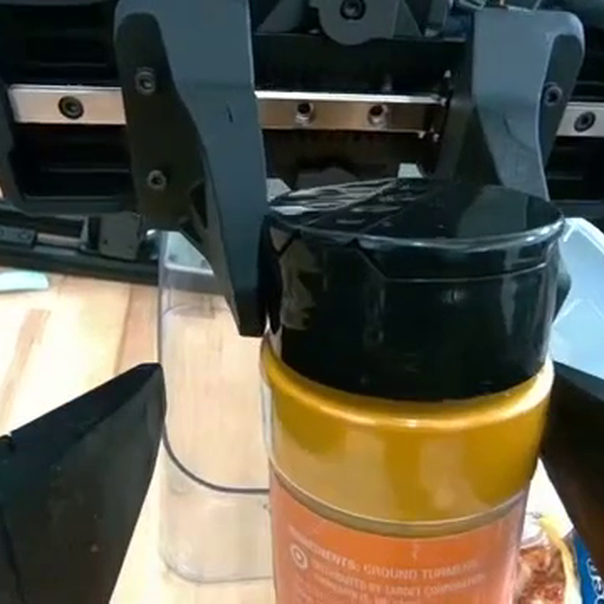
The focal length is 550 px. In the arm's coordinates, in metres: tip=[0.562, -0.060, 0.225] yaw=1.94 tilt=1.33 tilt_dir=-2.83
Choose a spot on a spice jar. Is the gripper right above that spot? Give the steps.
Spice jar: at (410, 386)
Where the gripper would land: (358, 390)
Offset right in the image ≈ -0.004 m
Offset up in the image ≈ -0.026 m
Image right, in the arm's axes = (cos(yaw), sin(yaw)) = (cos(1.94), sin(1.94)) = (-0.361, 0.933)
Image up, in the arm's axes = (-sin(yaw), cos(yaw)) = (-0.933, -0.361)
Move = offset right · image right + offset up · image up = -0.004 · (-0.361, 0.933) + (-0.026) · (-0.933, -0.361) = (0.026, 0.006) m
Goal = tip + move = (0.562, -0.060) + (0.026, 0.006) = (0.588, -0.054) m
Length of the move = √(0.026² + 0.006²) = 0.027 m
Lined up (within 0.02 m)? 0.027 ≥ 0.02, so no
